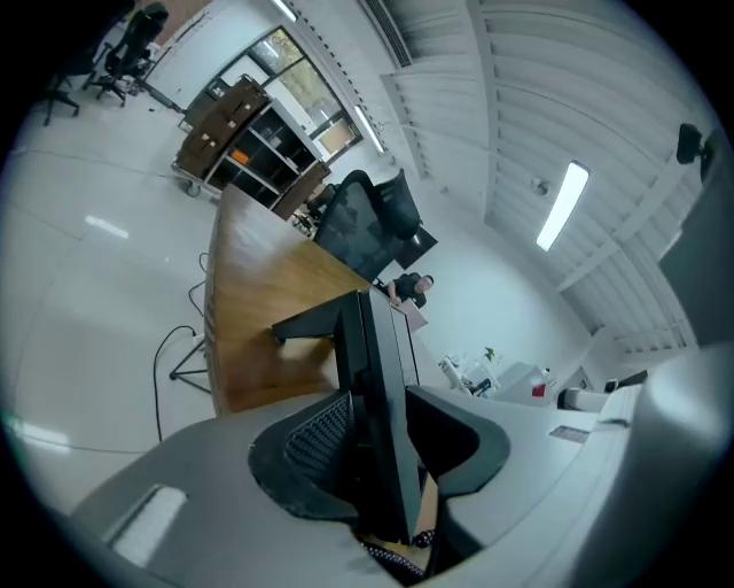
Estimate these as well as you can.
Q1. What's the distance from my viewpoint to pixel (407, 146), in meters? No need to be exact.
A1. 2.56

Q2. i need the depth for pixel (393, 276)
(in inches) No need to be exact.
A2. 106

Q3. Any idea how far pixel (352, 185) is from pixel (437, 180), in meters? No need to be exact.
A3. 3.52

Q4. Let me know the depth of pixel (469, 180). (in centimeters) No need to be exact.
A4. 223

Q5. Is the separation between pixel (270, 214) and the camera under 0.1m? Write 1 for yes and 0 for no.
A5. 0

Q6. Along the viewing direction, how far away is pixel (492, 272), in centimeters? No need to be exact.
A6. 220

